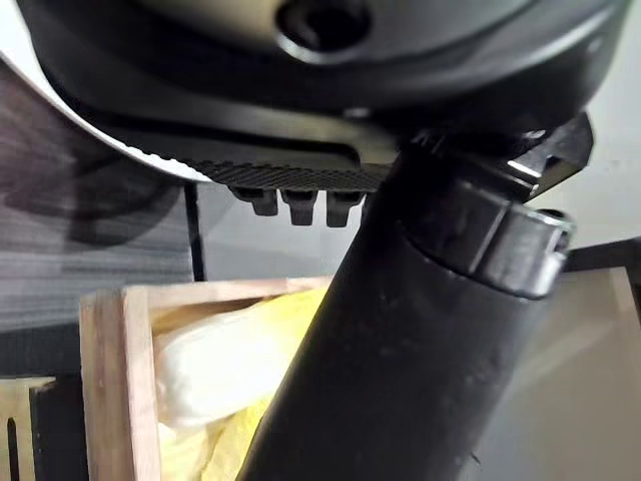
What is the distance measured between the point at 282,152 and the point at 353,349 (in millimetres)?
43

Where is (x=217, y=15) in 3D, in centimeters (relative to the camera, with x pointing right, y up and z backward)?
(-1.4, 2.9, -3.6)

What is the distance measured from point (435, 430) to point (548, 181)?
0.06 metres

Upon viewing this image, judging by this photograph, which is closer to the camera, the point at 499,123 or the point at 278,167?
the point at 499,123

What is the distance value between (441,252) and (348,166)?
35mm

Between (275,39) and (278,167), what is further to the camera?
(278,167)

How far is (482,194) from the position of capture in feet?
0.16

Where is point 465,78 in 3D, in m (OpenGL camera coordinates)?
(0.017, 0.024, -0.039)

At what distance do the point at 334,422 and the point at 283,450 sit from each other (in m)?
0.01

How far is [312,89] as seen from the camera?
0.04 meters

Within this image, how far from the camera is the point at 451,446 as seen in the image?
0.05 m

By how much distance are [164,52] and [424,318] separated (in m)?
0.05

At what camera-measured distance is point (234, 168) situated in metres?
0.08

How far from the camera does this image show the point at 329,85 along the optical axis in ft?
0.14

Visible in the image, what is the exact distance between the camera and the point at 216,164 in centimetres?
7.6

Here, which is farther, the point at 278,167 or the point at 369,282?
the point at 278,167

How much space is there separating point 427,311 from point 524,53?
0.121 feet

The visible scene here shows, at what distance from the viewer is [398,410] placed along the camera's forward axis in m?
0.05

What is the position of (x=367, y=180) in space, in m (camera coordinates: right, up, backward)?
(0.009, 0.021, -0.084)

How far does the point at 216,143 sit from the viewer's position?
0.06m

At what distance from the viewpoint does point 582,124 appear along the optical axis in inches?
2.26
